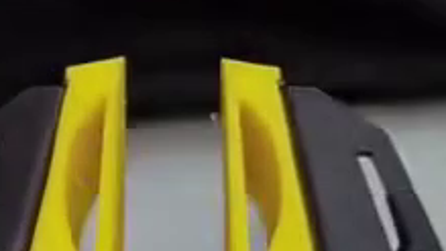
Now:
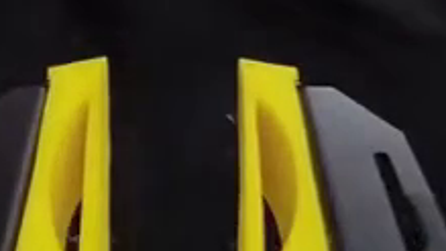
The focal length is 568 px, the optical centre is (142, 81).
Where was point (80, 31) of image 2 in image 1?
out of view
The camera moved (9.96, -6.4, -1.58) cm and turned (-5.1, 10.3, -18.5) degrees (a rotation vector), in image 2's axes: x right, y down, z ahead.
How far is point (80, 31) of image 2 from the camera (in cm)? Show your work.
Same point in image 1: out of view, so can't triangulate
Depth ≈ 30.6 cm
